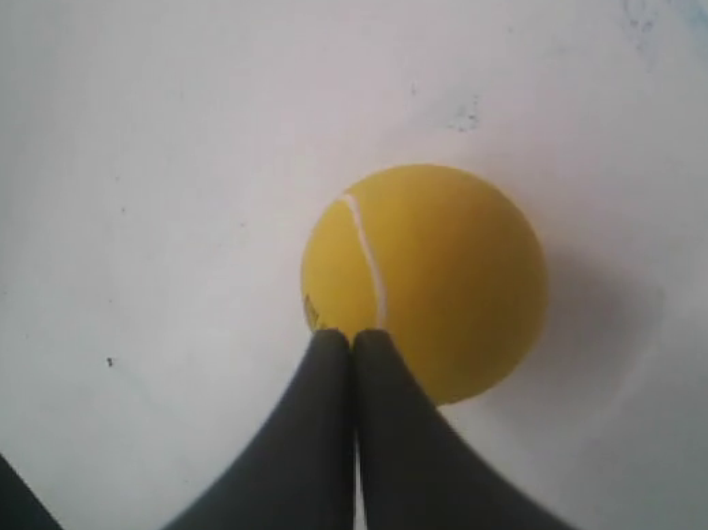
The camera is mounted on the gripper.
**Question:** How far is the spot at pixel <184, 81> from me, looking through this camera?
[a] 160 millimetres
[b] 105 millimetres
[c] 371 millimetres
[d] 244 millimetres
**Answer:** [d]

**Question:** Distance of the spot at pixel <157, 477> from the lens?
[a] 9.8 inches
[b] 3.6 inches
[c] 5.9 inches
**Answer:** [a]

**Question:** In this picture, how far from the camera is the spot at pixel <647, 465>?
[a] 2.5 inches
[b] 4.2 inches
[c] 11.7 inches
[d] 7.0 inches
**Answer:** [d]

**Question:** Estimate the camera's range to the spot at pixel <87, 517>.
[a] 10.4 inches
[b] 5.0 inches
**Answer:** [a]

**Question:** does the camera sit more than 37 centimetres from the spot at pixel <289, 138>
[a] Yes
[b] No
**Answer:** [b]

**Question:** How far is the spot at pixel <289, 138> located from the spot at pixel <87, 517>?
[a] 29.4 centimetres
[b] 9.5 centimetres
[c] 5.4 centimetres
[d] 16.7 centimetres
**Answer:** [d]

